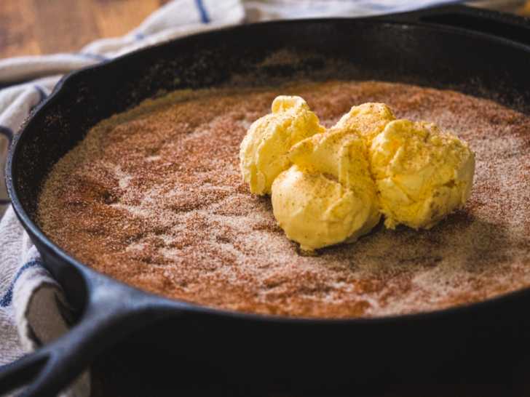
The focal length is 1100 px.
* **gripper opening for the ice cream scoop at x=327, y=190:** 52 mm
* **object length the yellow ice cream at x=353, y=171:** 117 mm
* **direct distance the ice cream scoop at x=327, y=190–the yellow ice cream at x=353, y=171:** 18 mm
